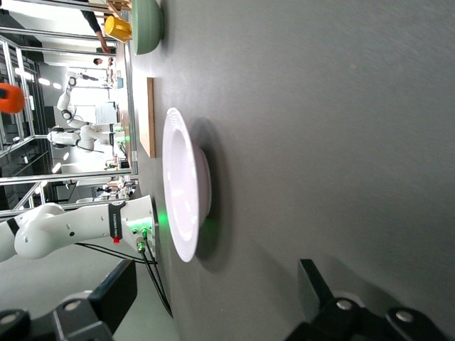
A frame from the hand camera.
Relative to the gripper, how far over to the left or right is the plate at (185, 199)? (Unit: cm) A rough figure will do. 6 cm to the left
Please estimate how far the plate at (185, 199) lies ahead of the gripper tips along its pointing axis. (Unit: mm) 270 mm
